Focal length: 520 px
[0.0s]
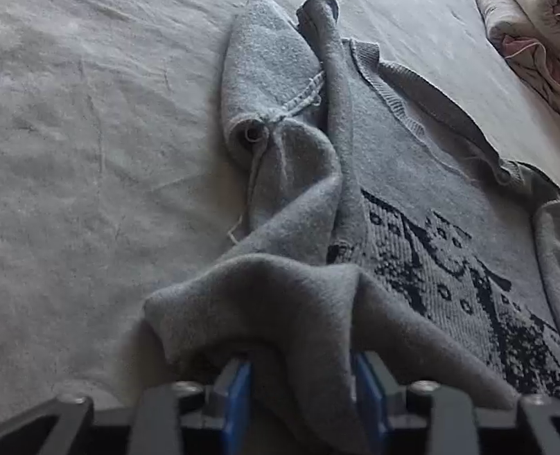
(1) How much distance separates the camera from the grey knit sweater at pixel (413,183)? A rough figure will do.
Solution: approx. 34 cm
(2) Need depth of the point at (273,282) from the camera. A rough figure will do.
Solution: approx. 15 cm
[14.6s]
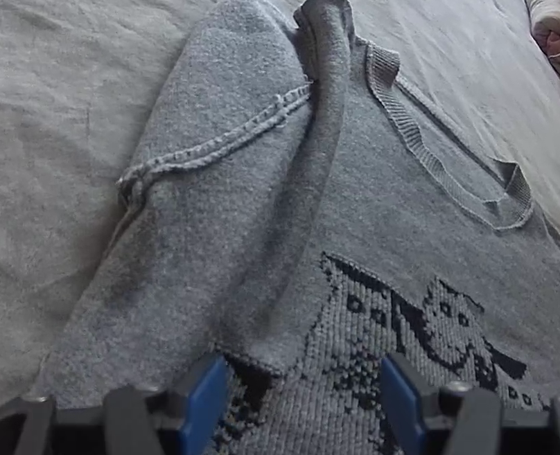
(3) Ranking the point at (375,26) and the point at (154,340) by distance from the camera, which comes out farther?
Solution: the point at (375,26)
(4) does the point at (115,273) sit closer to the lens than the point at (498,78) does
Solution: yep
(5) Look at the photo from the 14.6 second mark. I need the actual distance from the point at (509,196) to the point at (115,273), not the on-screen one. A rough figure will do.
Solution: approx. 35 cm
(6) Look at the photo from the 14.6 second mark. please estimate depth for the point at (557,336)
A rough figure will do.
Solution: approx. 33 cm
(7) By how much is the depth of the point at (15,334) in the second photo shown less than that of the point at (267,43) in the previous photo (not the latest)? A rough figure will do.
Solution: 17 cm
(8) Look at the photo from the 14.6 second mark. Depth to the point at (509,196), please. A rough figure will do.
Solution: approx. 40 cm
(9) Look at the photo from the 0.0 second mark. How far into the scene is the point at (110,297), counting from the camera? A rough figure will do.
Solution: approx. 17 cm
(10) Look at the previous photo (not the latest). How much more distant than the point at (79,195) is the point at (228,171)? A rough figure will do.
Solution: approx. 6 cm
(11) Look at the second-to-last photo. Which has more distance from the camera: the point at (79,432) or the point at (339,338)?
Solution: the point at (339,338)
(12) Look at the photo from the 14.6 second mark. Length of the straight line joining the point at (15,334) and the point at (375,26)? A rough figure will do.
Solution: approx. 37 cm
